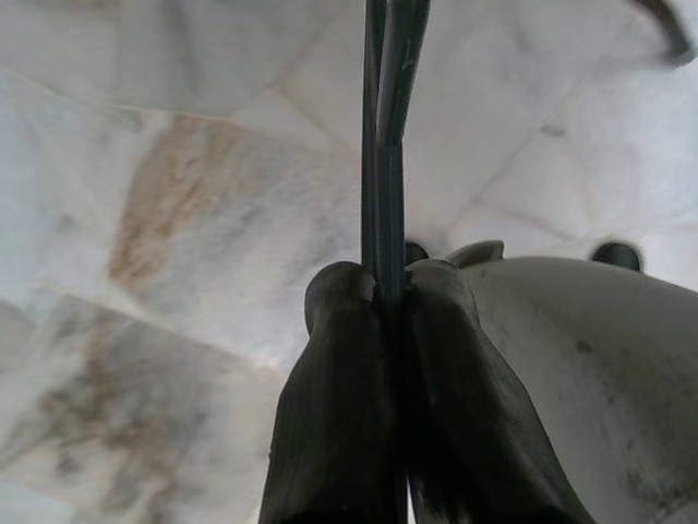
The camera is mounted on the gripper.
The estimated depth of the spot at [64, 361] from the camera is sixty-seven centimetres.
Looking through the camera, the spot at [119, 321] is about sixty-six centimetres away.
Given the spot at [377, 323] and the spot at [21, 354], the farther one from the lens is the spot at [21, 354].
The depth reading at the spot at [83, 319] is sixty-six centimetres.
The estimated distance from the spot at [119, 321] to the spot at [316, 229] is thirty-four centimetres.
